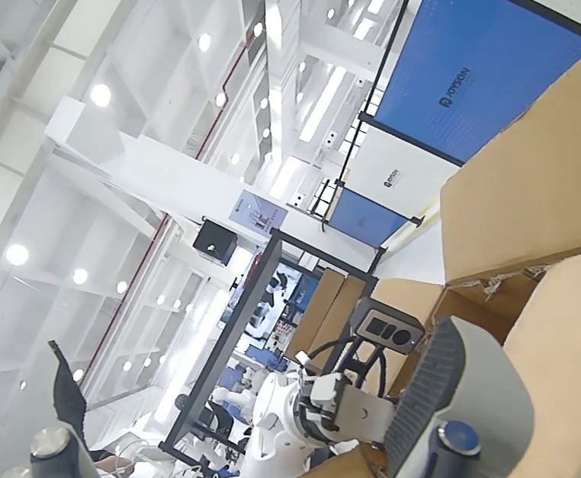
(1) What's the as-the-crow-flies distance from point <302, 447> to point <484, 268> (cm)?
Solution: 28.4
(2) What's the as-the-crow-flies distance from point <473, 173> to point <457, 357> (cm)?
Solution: 36.3
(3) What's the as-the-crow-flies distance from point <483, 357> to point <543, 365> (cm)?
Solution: 20.5
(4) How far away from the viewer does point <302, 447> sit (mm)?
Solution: 413
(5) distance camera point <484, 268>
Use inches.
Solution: 15.2
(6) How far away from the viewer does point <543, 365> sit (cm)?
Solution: 24.0
